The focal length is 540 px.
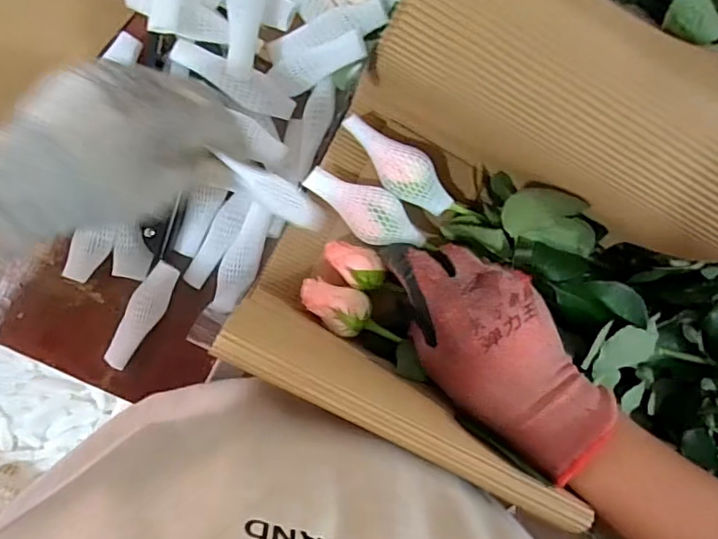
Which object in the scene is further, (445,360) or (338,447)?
(445,360)

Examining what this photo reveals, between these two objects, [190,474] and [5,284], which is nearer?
[190,474]

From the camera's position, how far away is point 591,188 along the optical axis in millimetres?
306

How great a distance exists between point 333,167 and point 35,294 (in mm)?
243

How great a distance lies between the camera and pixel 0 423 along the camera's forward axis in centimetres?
103.7

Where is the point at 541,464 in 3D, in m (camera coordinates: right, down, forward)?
(0.095, 0.102, 0.283)

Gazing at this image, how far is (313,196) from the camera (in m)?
0.342

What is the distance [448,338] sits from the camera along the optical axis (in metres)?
0.292

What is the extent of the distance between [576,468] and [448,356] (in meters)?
0.083

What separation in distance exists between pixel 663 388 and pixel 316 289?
0.894ft

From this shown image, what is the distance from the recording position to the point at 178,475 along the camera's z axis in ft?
0.724

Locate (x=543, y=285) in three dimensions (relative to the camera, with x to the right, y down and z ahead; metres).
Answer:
(0.117, 0.010, 0.342)

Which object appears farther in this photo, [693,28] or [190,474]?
[693,28]

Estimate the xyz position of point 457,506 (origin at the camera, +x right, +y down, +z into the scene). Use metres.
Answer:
(0.046, 0.111, 0.254)

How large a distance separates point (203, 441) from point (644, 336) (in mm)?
282

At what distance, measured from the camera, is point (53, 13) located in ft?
1.213

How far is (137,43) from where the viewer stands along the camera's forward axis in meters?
0.375

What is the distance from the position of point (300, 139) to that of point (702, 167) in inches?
9.80

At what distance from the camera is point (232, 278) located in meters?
0.396

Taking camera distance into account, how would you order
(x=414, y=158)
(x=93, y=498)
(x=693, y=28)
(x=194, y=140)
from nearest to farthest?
(x=93, y=498), (x=194, y=140), (x=414, y=158), (x=693, y=28)

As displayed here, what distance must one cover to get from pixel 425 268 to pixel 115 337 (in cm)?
24.4

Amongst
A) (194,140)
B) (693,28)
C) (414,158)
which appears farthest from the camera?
(693,28)

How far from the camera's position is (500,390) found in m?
0.285
